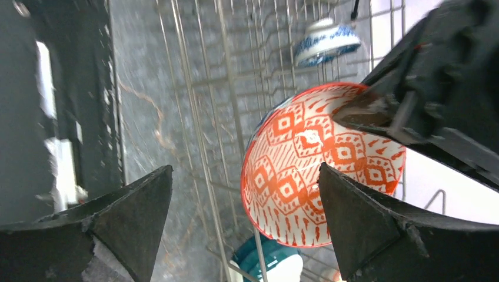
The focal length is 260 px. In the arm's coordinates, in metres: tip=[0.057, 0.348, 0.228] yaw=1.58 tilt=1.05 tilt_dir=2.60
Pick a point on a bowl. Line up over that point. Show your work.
Bowl: pixel (331, 40)
Spot straight below the gripper: (126, 147)
Offset right in the image ≈ 0.271 m
Offset up in the image ≈ 0.160 m
Image right, in the arm's axes = (cos(yaw), sin(yaw)) = (cos(1.58), sin(1.58)) = (-0.009, 1.000)
Image up, in the arm's axes = (-sin(yaw), cos(yaw)) = (-1.000, -0.009)
Move = offset right · image right + offset up · image up = 0.271 · (-0.009, 1.000) + 0.160 · (-1.000, -0.009) = (-0.162, 0.270) m
Goal = tip + move = (0.057, 0.348) + (-0.162, 0.270) = (-0.105, 0.618) m
Length of the move = √((-0.162)² + 0.270²) = 0.315 m
Already lined up (within 0.02 m)? 0.315 ≥ 0.02, so no
